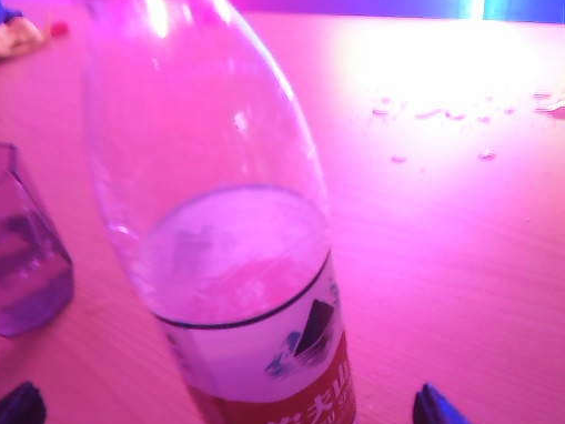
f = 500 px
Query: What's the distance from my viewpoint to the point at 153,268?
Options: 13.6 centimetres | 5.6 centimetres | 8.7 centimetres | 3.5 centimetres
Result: 13.6 centimetres
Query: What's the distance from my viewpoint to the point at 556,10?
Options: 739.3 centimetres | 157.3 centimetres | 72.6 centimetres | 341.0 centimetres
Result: 157.3 centimetres
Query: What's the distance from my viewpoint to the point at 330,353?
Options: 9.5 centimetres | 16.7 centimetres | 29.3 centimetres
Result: 16.7 centimetres
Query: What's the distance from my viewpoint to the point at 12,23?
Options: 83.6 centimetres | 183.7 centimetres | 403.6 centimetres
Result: 83.6 centimetres
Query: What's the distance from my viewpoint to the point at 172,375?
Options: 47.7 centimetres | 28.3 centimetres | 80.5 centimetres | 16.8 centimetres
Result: 28.3 centimetres
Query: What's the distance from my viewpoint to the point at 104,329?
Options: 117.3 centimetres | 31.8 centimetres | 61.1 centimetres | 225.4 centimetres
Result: 31.8 centimetres
